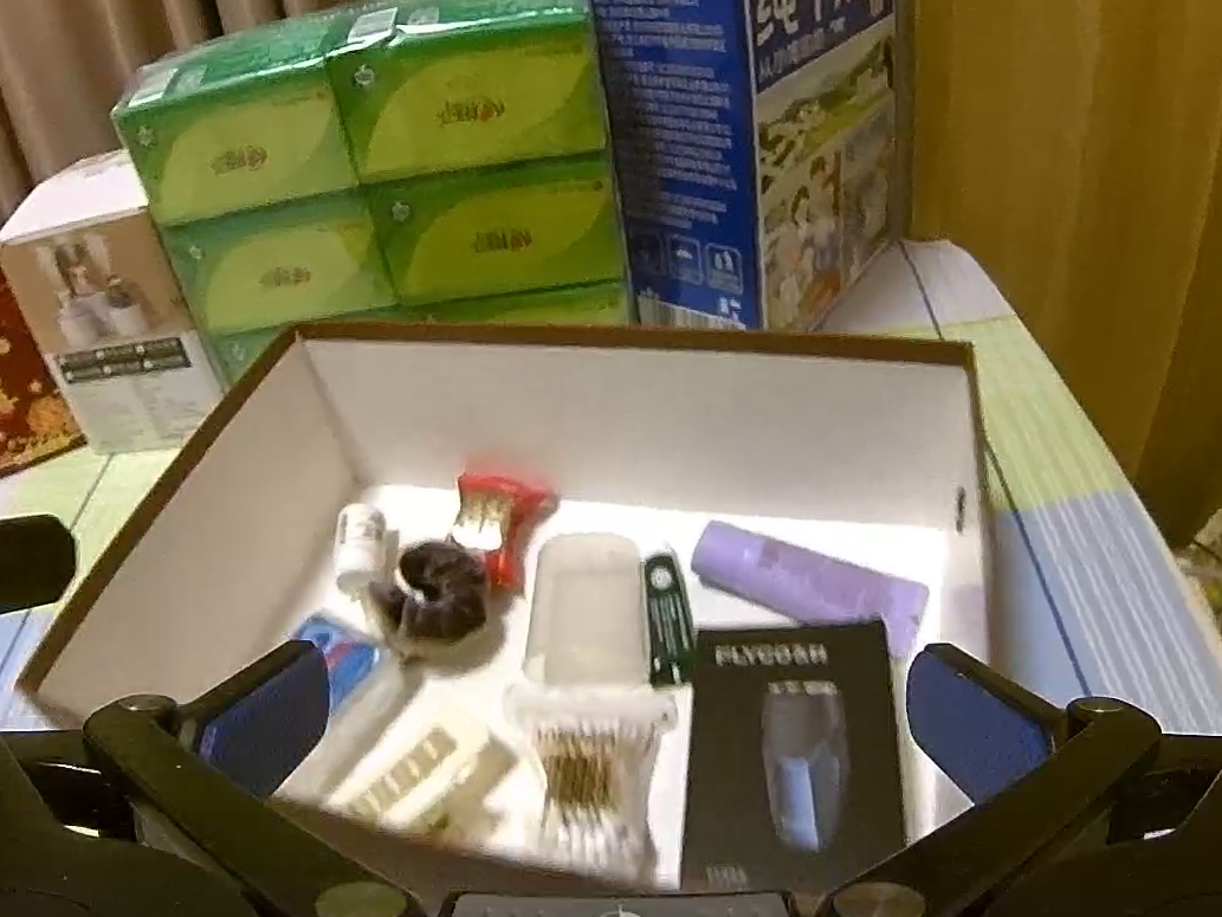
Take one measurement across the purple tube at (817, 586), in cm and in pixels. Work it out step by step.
True span ≈ 11.1 cm
Edge pixels: (697, 542), (921, 625)
Span in the image = √((921 - 697)² + (625 - 542)²) = 239 px
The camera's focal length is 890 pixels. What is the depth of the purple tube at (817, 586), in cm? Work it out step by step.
Depth = focal length × true span / span in the image = 890 × 11.1 / 239 = 41.3 cm
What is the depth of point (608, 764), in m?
0.33
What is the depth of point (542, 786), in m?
0.35
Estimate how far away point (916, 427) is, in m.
0.38
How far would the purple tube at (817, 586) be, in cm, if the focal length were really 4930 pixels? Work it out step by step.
Depth = focal length × true span / span in the image = 4930 × 11.1 / 239 = 229.0 cm
